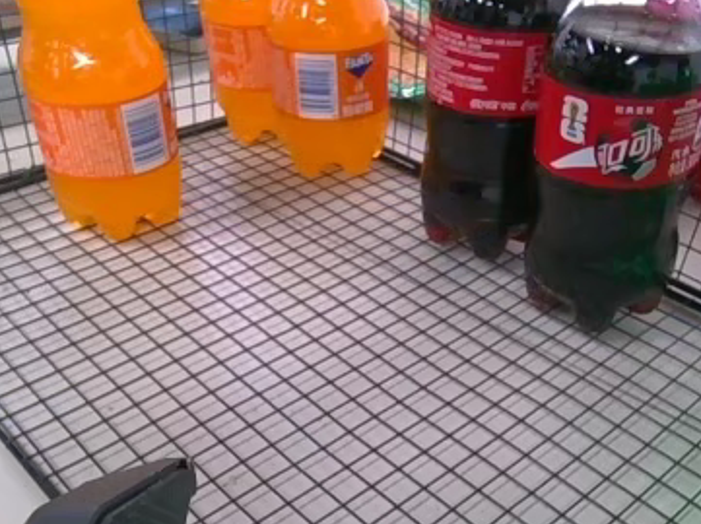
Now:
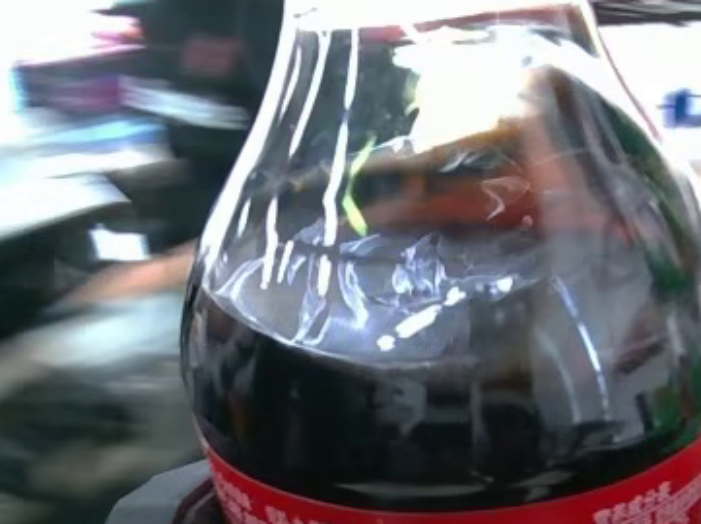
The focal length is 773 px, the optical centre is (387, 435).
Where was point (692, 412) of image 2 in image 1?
moved
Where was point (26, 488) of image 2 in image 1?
out of view
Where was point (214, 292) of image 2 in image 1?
moved
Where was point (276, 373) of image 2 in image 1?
moved
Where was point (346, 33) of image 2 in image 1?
out of view
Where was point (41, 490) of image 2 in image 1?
out of view
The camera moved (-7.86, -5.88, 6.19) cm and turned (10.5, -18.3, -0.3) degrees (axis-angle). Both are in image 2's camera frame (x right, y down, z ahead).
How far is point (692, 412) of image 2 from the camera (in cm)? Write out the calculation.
Same point in image 1: it moved, so can't triangulate
Depth ~ 6.5 cm
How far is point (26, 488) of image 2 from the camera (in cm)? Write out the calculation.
Same point in image 1: out of view, so can't triangulate
Depth ~ 16.2 cm
